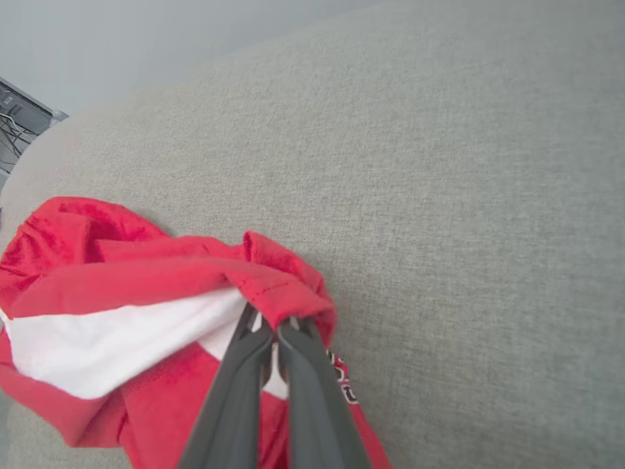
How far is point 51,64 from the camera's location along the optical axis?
2.227 feet

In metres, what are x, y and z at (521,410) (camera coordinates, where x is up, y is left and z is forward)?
(-0.058, -0.069, 0.108)

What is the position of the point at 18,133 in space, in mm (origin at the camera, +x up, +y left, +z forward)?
(489, 1396, 1372)

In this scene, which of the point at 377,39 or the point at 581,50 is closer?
the point at 581,50

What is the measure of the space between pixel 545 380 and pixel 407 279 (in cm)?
5.6

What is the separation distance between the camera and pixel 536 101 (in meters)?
0.153

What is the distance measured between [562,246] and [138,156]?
11.85 inches

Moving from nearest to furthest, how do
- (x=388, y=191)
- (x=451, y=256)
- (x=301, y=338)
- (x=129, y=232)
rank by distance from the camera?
(x=301, y=338) → (x=451, y=256) → (x=388, y=191) → (x=129, y=232)

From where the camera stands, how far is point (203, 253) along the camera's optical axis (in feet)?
0.508

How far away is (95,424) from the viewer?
12.9 centimetres

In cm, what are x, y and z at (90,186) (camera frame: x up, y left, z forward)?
(4.9, 22.2, 29.8)

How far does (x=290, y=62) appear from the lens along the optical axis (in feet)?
0.807

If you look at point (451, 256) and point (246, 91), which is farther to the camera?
point (246, 91)

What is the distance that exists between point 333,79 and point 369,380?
0.178m

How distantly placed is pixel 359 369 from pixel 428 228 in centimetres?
6.7

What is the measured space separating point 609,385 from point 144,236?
227 millimetres

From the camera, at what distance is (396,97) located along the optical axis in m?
0.186

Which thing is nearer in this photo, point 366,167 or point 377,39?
point 366,167

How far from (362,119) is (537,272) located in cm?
11.4

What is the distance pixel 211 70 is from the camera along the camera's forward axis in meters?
0.297

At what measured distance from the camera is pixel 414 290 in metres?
0.136

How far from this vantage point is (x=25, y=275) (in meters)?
0.194

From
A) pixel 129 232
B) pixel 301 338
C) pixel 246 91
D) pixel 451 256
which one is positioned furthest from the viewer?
pixel 246 91
